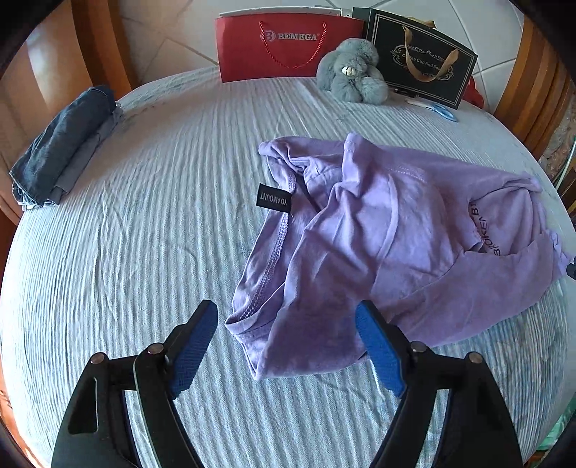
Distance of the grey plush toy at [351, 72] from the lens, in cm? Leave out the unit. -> 25.7
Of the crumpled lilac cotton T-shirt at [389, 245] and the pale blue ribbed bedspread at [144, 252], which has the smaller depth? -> crumpled lilac cotton T-shirt
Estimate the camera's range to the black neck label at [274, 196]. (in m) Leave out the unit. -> 0.161
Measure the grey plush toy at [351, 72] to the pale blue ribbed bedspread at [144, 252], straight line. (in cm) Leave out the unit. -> 36.5
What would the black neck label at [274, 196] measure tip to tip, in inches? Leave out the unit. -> 1.0
